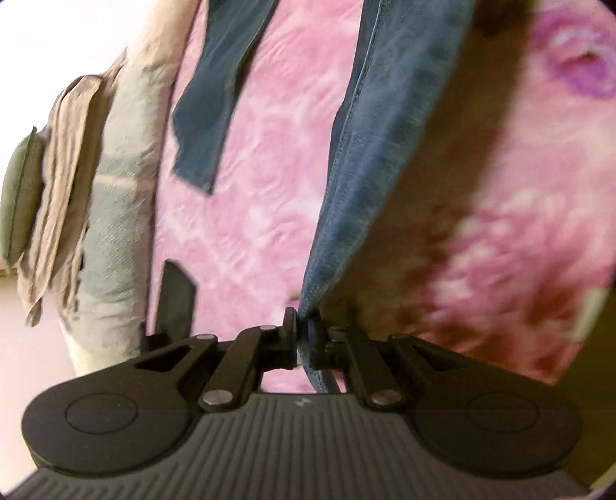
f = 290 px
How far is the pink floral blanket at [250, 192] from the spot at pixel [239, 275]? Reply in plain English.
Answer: The distance from the pink floral blanket at [250, 192] to the spot at pixel [239, 275] is 4.0 inches.
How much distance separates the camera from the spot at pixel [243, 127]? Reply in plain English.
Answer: The camera is separated from the spot at pixel [243, 127] by 11.8 inches.
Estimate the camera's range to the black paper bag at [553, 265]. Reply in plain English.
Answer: I don't see the black paper bag anywhere in the frame.
